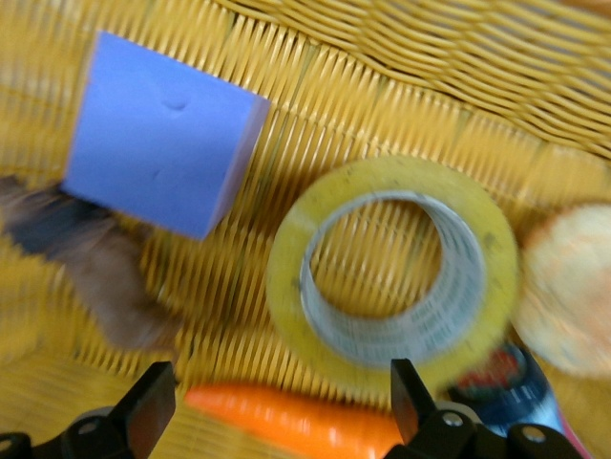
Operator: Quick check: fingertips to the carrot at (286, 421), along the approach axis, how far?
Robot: ~34 mm
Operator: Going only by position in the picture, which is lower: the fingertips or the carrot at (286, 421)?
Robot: the carrot at (286, 421)
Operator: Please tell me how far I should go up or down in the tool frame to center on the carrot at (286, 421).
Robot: down 50 mm
